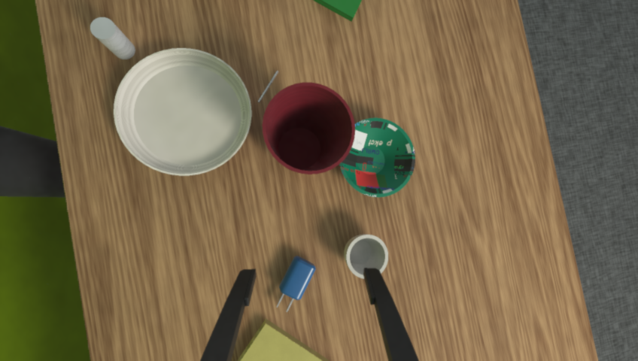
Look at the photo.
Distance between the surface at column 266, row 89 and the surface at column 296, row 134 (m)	0.068 metres
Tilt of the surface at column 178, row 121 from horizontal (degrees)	0 degrees
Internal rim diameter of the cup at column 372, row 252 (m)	0.042 metres
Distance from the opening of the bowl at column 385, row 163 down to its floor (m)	0.025 metres
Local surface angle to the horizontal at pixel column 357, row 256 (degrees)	0 degrees
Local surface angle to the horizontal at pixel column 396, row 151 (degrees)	44 degrees
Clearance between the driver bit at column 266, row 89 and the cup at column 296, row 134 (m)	0.046 metres
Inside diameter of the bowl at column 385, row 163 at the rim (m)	0.089 metres
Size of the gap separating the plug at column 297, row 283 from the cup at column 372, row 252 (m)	0.036 metres
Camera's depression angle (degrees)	80 degrees
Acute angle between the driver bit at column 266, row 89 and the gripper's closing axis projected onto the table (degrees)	60 degrees
